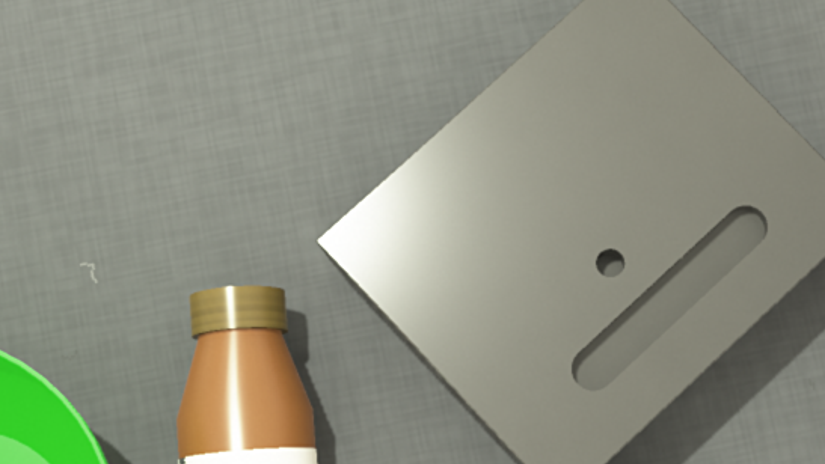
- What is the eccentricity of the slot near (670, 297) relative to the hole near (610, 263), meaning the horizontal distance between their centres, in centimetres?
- ~2.1 centimeters
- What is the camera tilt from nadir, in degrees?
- ~12°
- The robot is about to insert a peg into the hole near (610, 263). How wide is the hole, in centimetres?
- ~0.9 centimeters
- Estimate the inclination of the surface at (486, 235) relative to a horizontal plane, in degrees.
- ~0°
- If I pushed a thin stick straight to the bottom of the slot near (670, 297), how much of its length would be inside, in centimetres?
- ~0.6 centimeters
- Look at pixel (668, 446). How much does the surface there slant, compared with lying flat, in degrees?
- ~0°
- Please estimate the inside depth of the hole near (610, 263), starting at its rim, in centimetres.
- ~0.9 centimeters
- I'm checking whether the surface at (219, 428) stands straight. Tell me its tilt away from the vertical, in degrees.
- ~78°
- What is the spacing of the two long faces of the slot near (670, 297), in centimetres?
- ~1.3 centimeters
